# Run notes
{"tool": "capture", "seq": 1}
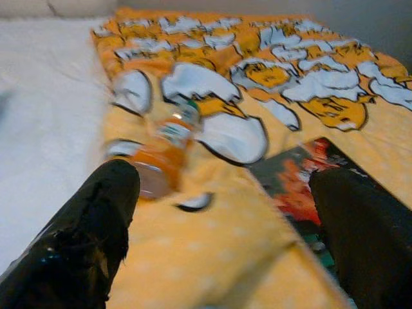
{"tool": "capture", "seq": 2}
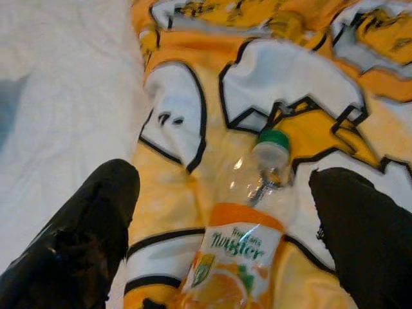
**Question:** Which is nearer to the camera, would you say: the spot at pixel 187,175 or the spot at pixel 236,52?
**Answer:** For the spot at pixel 187,175 versus the spot at pixel 236,52, closer to the camera is the spot at pixel 187,175.

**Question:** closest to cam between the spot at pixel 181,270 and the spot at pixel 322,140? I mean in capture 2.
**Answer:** Of the spot at pixel 181,270 and the spot at pixel 322,140, the shallower in depth is the spot at pixel 181,270.

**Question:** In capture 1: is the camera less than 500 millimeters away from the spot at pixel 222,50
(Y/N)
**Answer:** N

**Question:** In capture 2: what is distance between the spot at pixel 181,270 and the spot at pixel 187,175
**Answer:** Going straight from the spot at pixel 181,270 to the spot at pixel 187,175 covers 69 millimeters.

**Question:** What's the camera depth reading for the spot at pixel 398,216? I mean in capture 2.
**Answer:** The distance between the lens and the spot at pixel 398,216 is 67 millimeters.

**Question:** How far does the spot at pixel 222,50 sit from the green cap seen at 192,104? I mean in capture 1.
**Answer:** Measured in 3D, the distance from the green cap seen at 192,104 to the spot at pixel 222,50 is 356 millimeters.

